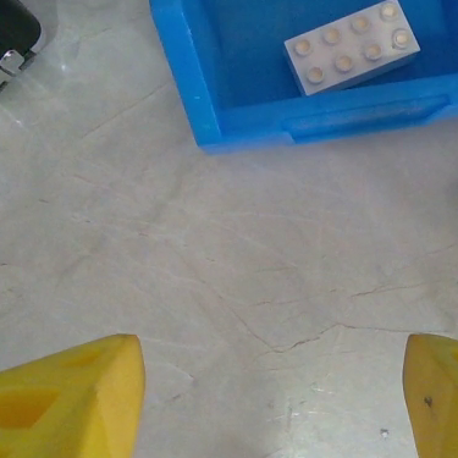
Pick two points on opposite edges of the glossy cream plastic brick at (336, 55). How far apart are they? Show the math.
Actual size ≈ 6.4 cm
Endpoints: (294, 73), (410, 26)
Size in the image = sqrt((410 - 294)^2 + (73 - 26)^2) = 125 px
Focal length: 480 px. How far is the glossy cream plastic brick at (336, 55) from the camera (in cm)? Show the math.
Depth = focal length * actual size / size in the image = 480 * 6.4 / 125 = 24.6 cm
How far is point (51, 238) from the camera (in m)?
0.264
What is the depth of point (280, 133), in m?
0.211
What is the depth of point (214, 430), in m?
0.251
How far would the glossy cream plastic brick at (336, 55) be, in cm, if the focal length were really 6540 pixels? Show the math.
Depth = focal length * actual size / size in the image = 6540 * 6.4 / 125 = 334.8 cm
